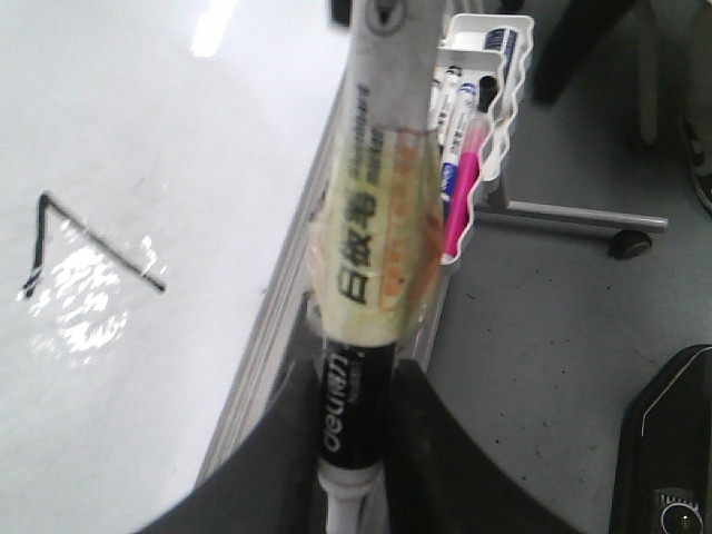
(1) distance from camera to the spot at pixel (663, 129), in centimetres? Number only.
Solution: 110.5
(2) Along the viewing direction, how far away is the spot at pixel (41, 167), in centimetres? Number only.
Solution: 21.7
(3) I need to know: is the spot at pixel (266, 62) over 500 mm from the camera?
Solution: no
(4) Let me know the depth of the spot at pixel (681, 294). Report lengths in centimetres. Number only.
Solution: 98.1
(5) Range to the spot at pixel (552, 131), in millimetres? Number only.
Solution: 1177
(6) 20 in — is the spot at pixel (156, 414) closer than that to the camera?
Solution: yes
